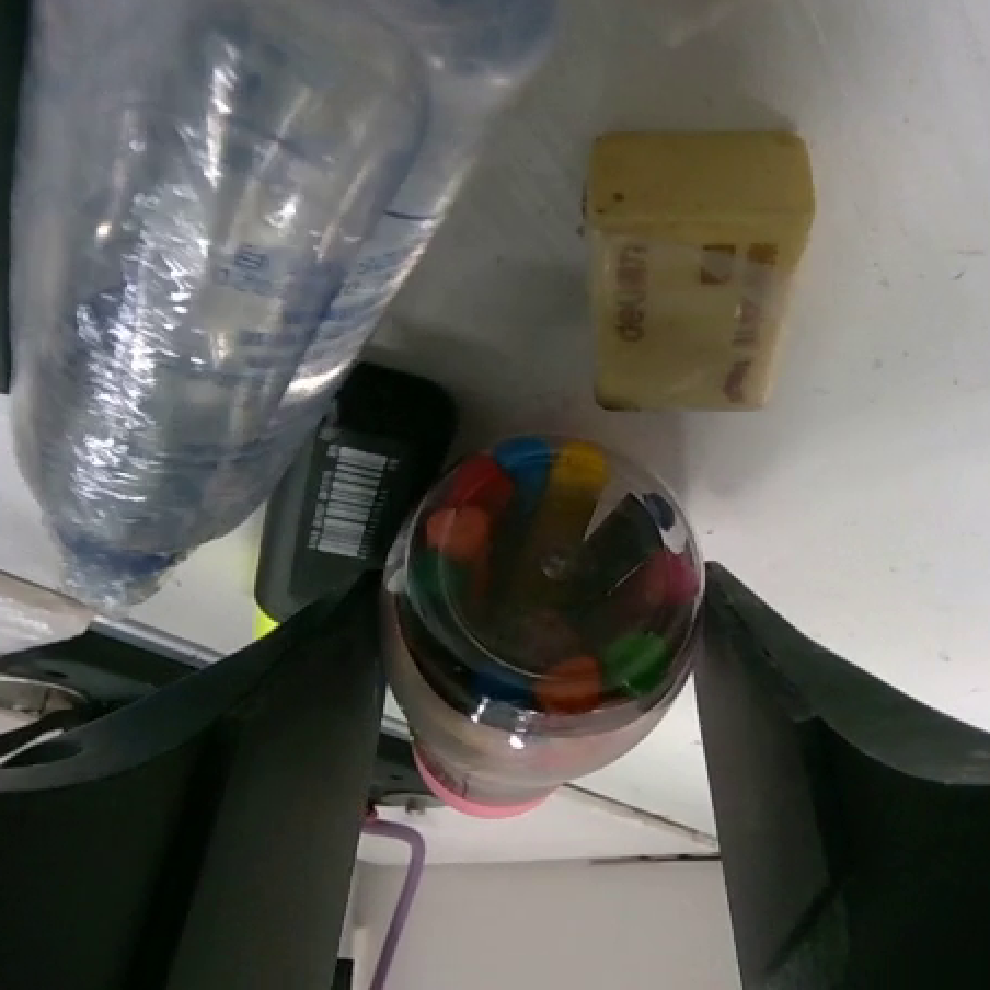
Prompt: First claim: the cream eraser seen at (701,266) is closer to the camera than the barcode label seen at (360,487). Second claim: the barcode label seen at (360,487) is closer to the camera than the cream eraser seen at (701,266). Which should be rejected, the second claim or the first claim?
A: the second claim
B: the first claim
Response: A

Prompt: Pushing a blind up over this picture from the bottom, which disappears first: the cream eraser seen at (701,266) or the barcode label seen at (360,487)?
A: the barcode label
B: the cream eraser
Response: A

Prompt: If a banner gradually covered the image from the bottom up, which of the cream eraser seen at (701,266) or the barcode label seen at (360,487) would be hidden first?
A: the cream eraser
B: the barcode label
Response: B

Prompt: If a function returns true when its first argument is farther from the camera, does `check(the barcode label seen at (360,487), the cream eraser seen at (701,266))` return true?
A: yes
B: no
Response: A

